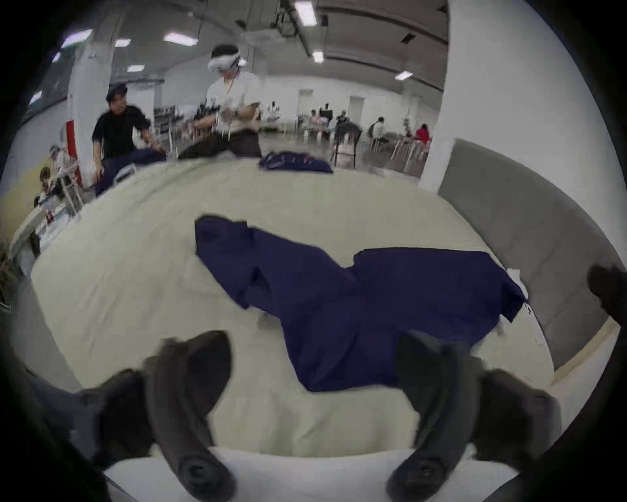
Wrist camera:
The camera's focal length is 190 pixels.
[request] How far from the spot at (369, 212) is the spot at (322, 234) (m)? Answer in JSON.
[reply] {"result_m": 0.188}
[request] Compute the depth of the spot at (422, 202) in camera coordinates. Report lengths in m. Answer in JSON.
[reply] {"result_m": 0.655}
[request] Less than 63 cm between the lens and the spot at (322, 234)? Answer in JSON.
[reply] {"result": true}
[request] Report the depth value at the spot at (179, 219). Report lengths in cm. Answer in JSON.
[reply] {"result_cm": 38.7}
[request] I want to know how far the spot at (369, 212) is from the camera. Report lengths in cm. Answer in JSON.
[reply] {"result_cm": 50.8}
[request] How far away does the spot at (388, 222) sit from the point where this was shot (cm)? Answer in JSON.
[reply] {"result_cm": 48.6}
